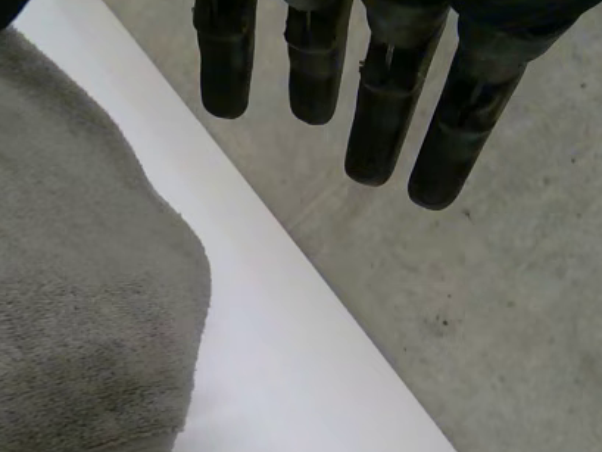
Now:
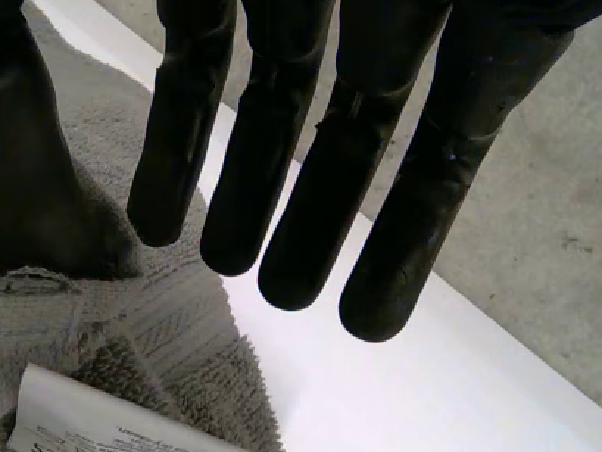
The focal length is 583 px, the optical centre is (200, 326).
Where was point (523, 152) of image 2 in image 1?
[570, 366]
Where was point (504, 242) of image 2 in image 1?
[536, 448]
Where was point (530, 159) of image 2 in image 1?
[577, 375]
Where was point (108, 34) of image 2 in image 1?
[209, 169]
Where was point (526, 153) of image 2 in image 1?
[573, 368]
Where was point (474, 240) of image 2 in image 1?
[507, 438]
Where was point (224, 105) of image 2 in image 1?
[298, 250]
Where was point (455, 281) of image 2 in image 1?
out of view
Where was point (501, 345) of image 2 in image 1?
out of view
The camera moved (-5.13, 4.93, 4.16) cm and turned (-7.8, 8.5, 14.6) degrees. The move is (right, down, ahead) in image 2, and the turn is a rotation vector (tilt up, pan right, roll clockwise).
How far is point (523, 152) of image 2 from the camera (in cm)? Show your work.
In image 1: (570, 366)
Lens distortion: small
Corrected for the turn = (570, 366) rotated by (7.8, -8.5, -14.6) degrees = (451, 209)
Disparity in x = 451 - 523 = -72 px
Pixels from centre = 451 - 200 = 251 px
Depth = (focal length * move right - pixels from centre * move ahead) / disparity = (583 * (-5.13) - 251 * 4.16) / (-72) = (-2990.79 - 1044.16) / (-72) = -4034.95 / (-72) = 56.0 cm
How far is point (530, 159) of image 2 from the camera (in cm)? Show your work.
In image 1: (577, 375)
Lens distortion: small
Corrected for the turn = (577, 375) rotated by (7.8, -8.5, -14.6) degrees = (458, 216)
Disparity in x = 458 - 530 = -72 px
Pixels from centre = 458 - 200 = 258 px
Depth = (focal length * move right - pixels from centre * move ahead) / disparity = (583 * (-5.13) - 258 * 4.16) / (-72) = (-2990.79 - 1073.28) / (-72) = -4064.07 / (-72) = 56.4 cm
